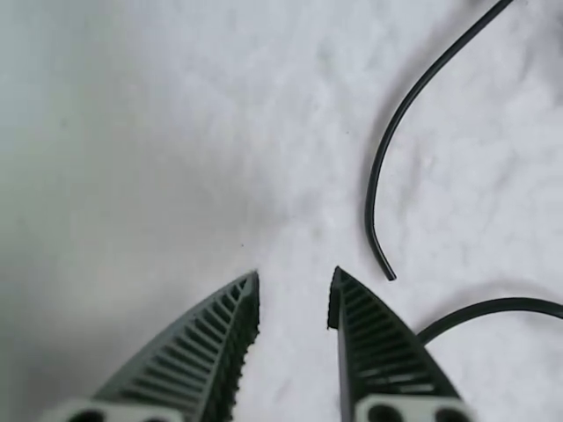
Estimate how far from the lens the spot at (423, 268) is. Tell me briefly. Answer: Approximately 6.1 inches.
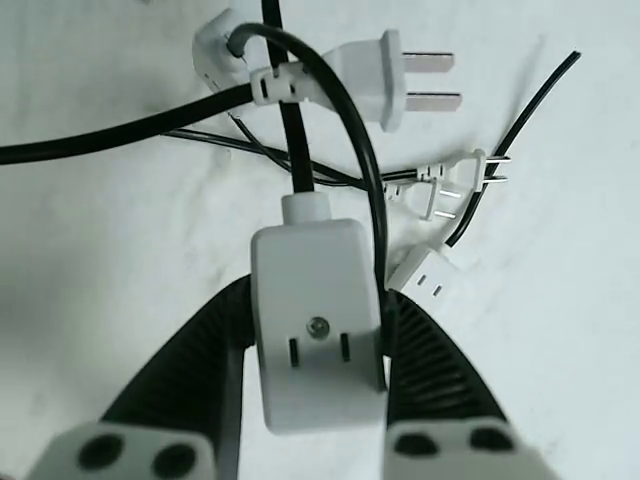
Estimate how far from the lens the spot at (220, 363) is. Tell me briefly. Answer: Approximately 4.3 inches.
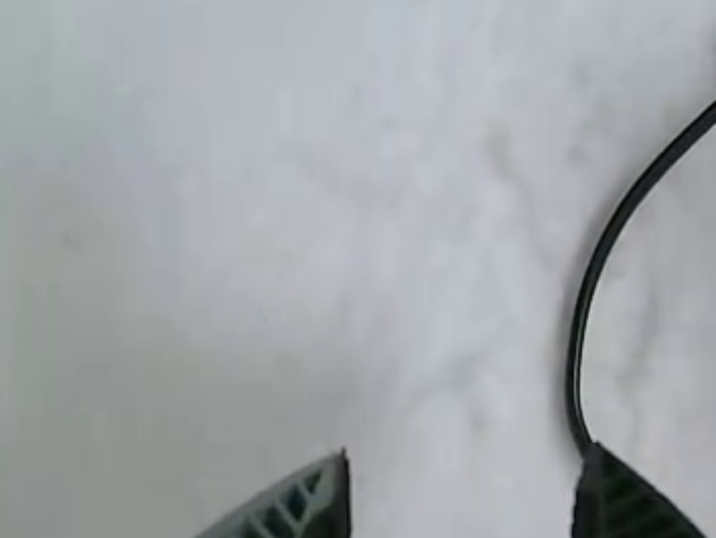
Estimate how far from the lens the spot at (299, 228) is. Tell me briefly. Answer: Approximately 8.9 inches.
